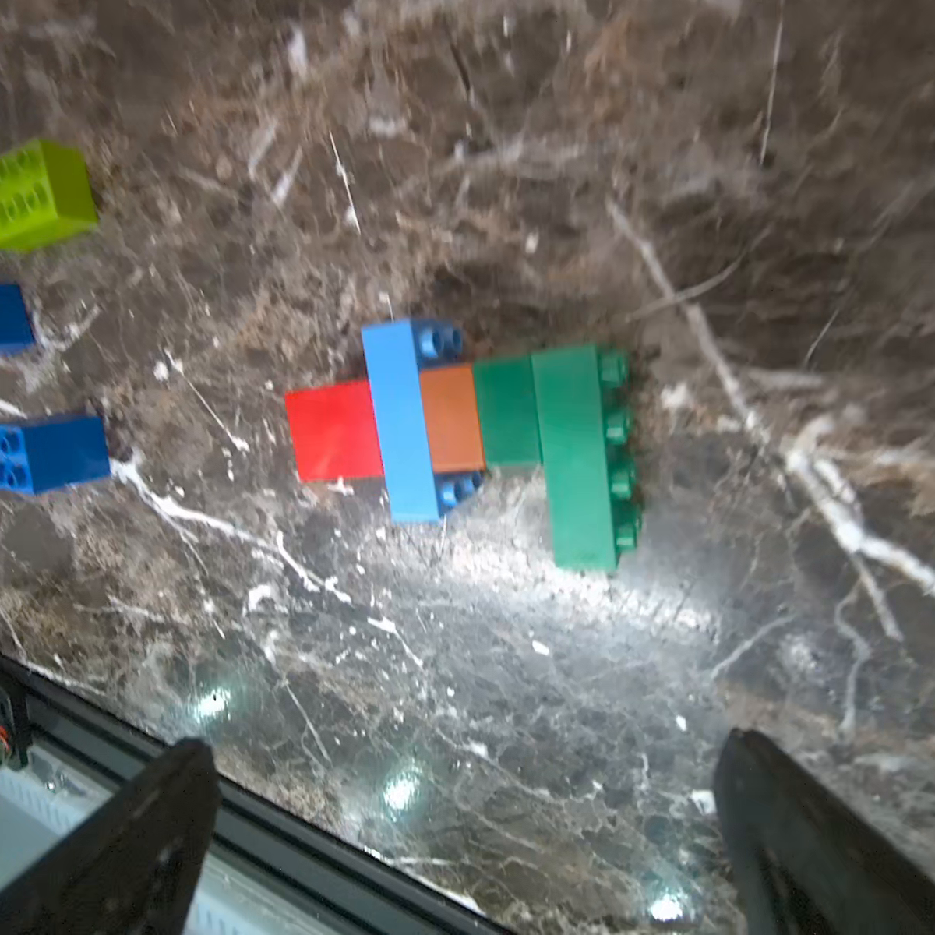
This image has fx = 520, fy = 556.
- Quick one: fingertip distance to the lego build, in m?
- 0.100 m
